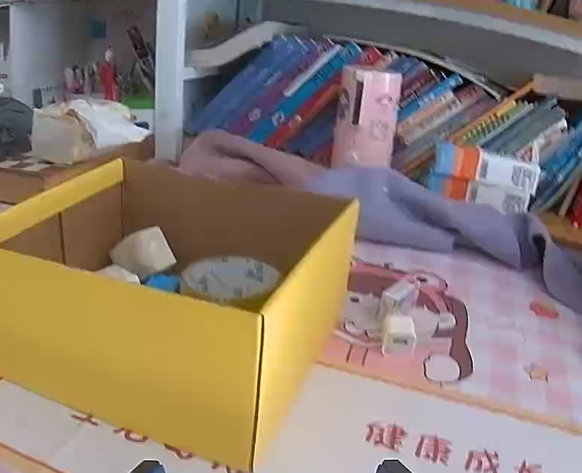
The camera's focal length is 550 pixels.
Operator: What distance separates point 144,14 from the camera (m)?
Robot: Roughly 1.116 m.
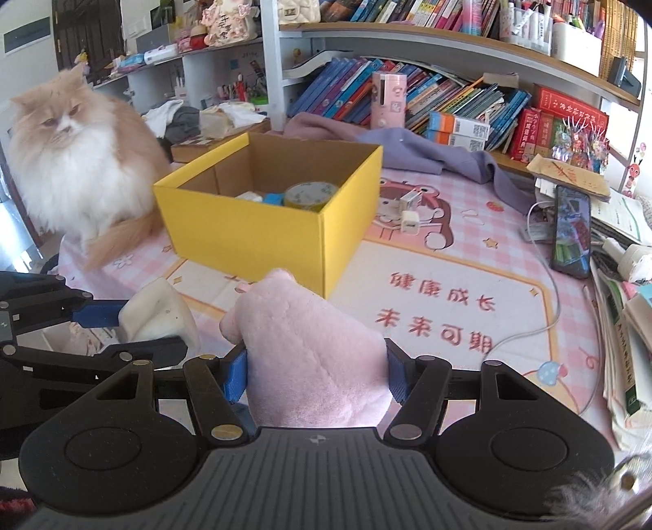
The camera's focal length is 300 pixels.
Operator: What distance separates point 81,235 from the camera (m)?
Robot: Roughly 0.428 m.
